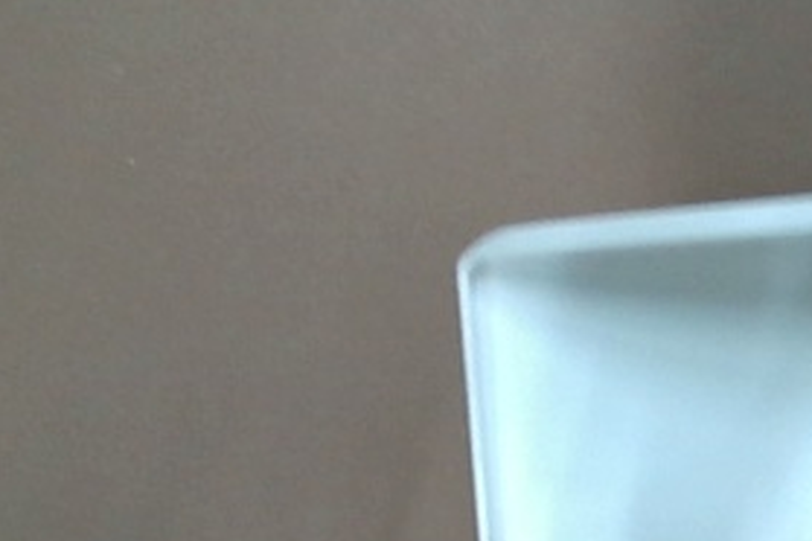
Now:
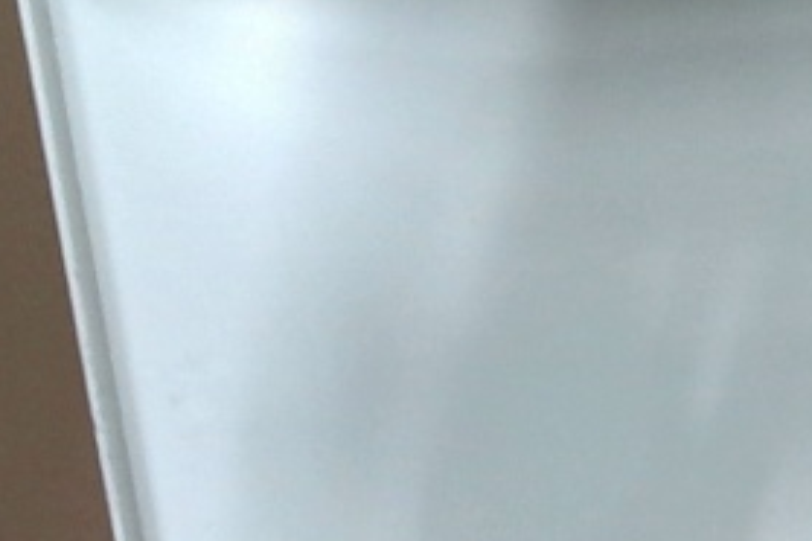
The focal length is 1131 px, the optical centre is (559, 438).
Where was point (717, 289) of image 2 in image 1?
out of view
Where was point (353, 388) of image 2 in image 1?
out of view
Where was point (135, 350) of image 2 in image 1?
out of view
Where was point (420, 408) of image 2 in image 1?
out of view
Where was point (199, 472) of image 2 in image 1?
out of view
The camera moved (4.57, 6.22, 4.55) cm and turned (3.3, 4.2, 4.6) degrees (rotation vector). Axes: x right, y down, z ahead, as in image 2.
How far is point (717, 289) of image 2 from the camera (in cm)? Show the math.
Match in image 1: out of view, so can't triangulate
Estimated depth ~ 19.9 cm
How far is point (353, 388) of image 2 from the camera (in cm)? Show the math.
Match in image 1: out of view, so can't triangulate
Estimated depth ~ 19.6 cm
